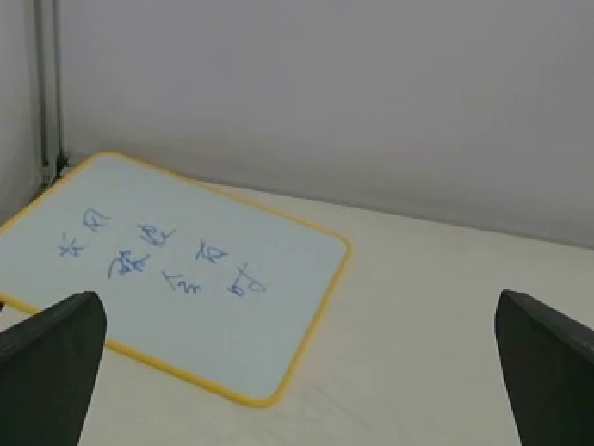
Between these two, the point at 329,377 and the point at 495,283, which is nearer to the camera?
the point at 329,377

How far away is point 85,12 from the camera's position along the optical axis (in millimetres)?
783

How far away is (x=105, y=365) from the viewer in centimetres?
60.4

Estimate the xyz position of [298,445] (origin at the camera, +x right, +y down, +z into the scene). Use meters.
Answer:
(0.002, 0.187, 0.569)

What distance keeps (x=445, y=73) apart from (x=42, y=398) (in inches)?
29.00

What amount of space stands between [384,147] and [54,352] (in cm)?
75.8

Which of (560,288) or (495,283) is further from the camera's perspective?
(560,288)

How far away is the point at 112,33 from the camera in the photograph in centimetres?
79.4

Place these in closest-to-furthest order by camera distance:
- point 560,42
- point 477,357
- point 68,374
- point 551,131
point 68,374 → point 477,357 → point 560,42 → point 551,131

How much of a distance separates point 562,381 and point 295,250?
0.652 m

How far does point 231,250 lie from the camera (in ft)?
2.448

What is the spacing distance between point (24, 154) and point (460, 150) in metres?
0.528

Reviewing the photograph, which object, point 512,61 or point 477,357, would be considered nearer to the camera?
point 477,357

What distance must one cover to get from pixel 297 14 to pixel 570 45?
0.311 meters

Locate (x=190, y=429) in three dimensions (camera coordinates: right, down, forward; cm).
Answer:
(-8.9, 17.3, 56.5)

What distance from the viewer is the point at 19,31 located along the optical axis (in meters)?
0.718

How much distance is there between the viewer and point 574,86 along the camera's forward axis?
2.579 ft

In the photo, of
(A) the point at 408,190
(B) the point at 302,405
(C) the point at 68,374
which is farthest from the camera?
(A) the point at 408,190

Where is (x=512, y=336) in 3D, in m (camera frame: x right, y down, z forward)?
(0.045, 0.024, 0.141)

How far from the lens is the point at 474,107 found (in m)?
0.813

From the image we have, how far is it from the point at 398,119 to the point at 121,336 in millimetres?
421

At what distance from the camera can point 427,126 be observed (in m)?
0.832

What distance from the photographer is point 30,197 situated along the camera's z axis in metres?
0.832
